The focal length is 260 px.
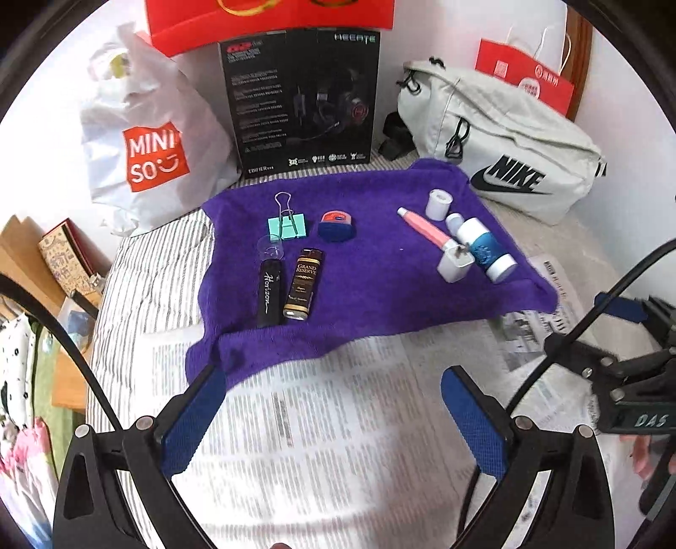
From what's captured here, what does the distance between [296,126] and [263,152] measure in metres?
0.064

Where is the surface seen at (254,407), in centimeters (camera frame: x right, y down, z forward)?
(-6.7, 9.6, 19.6)

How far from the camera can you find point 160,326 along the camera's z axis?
236mm

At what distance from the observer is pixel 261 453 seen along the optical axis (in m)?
0.173

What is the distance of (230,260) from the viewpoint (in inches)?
9.72

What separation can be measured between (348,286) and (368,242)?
2.57 inches

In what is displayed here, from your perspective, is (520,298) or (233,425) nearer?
(233,425)

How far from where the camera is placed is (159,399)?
7.48 inches

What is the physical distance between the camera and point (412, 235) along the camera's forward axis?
0.968 ft

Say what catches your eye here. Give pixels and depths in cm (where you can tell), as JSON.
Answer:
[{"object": "purple towel", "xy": [372, 287], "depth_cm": 25.5}, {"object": "white Miniso bag", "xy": [143, 139], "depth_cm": 20.0}, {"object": "black tube", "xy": [269, 293], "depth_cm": 23.7}, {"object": "newspaper", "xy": [320, 443], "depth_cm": 18.0}, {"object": "mint binder clip", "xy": [287, 223], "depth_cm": 28.3}, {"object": "clear cap", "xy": [270, 249]}]

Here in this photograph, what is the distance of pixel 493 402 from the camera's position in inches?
2.89

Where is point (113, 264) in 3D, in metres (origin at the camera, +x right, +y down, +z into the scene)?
(-0.337, -0.043, 0.287)

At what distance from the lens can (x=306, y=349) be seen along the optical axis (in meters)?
0.209

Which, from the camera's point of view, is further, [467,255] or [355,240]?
[355,240]

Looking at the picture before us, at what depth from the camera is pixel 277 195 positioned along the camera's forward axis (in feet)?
1.008

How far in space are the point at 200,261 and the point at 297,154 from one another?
0.217m

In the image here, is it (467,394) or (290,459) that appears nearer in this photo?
(467,394)

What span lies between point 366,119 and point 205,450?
1.484 ft
